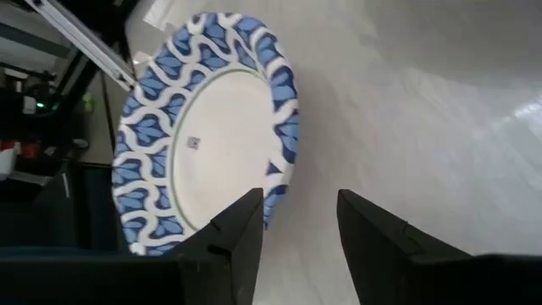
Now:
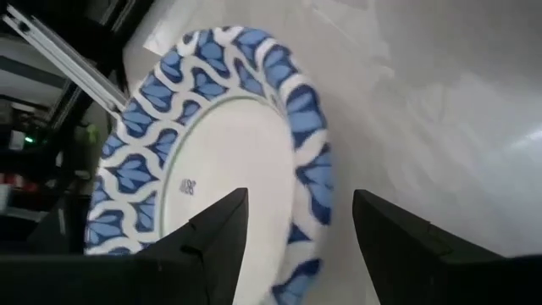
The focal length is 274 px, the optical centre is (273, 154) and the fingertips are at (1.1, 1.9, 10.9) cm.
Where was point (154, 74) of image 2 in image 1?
[167, 47]
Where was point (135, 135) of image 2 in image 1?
[150, 98]
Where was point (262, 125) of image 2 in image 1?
[254, 93]
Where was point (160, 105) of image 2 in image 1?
[171, 73]
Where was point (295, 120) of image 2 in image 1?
[275, 91]
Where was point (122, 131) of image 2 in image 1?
[139, 94]
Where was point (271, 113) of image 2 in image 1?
[261, 84]
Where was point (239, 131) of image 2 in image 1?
[236, 97]
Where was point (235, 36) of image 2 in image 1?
[235, 21]
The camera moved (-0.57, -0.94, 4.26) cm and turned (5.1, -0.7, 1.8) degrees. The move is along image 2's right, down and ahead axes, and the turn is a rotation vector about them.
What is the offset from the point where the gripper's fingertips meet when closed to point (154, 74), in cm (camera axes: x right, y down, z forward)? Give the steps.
Same point in image 1: (167, 47)
Lens distortion: small
Without the rotation = (167, 47) rotated by (-5.1, 0.7, -1.8) degrees = (171, 78)
Disparity in x = 171 - 154 = 17 px
Pixels from centre = 171 - 273 = -102 px
Depth = (focal length * move right - pixels from centre * move ahead) / disparity = (274 * (-0.57) - (-102) * 4.26) / 17 = (-156.18 - (-434.52)) / 17 = 278.34 / 17 = 16.4 cm
Right of the camera = (x - centre x) * depth / focal length = (154 - 273) * 16.4 / 274 = -7.1 cm
Down from the camera = (y - centre y) * depth / focal length = (74 - 154) * 16.4 / 274 = -4.8 cm
From the fingertips = (right, down, depth) - fingertips = (-7.1, -4.8, 16.4) - (1.1, 1.9, 10.9) = (-8.2, -6.7, 5.5) cm
If I closed now, would that point be between the fingertips? no
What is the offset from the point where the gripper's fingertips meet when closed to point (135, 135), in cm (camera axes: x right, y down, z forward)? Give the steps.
Same point in image 1: (150, 98)
Lens distortion: small
Without the rotation = (150, 98) rotated by (-5.1, 0.7, -1.8) degrees = (154, 127)
Disparity in x = 154 - 135 = 19 px
Pixels from centre = 154 - 273 = -119 px
Depth = (focal length * move right - pixels from centre * move ahead) / disparity = (274 * (-0.57) - (-119) * 4.26) / 19 = (-156.18 - (-506.94)) / 19 = 350.76 / 19 = 18.5 cm
Right of the camera = (x - centre x) * depth / focal length = (135 - 273) * 18.5 / 274 = -9.3 cm
Down from the camera = (y - centre y) * depth / focal length = (135 - 154) * 18.5 / 274 = -1.3 cm
From the fingertips = (right, down, depth) - fingertips = (-9.3, -1.3, 18.5) - (1.1, 1.9, 10.9) = (-10.4, -3.2, 7.6) cm
If I closed now, would that point be between the fingertips? no
